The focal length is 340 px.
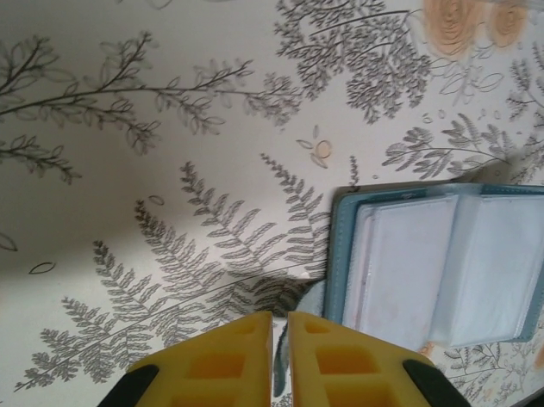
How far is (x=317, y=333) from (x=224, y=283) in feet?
0.213

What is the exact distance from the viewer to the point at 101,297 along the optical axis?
0.112m

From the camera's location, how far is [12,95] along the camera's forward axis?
87mm

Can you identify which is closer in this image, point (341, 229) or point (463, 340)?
point (341, 229)

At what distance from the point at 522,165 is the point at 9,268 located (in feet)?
0.885

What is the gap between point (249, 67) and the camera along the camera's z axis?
11.4cm

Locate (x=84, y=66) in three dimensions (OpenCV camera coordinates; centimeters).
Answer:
(-5.2, -3.8, 9.2)

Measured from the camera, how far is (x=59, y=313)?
0.107 m

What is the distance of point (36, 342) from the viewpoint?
0.350 feet

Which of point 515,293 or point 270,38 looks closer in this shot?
point 270,38

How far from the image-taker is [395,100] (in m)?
0.148

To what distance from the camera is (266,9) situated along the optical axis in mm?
111

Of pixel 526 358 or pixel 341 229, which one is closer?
pixel 341 229

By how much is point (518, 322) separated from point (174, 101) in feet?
0.815

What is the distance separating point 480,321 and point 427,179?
0.103 metres

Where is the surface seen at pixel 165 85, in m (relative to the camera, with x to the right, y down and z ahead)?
(-0.033, -0.036, 0.103)

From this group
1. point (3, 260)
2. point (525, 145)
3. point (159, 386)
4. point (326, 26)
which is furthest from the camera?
point (525, 145)

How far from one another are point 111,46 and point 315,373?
9.8 centimetres

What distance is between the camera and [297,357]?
0.065m

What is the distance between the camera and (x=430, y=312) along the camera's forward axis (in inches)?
7.60

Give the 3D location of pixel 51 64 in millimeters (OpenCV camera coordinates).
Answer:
(-59, -37, 89)

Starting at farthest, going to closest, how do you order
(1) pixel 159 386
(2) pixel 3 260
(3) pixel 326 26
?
(3) pixel 326 26
(2) pixel 3 260
(1) pixel 159 386

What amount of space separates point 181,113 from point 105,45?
27 millimetres
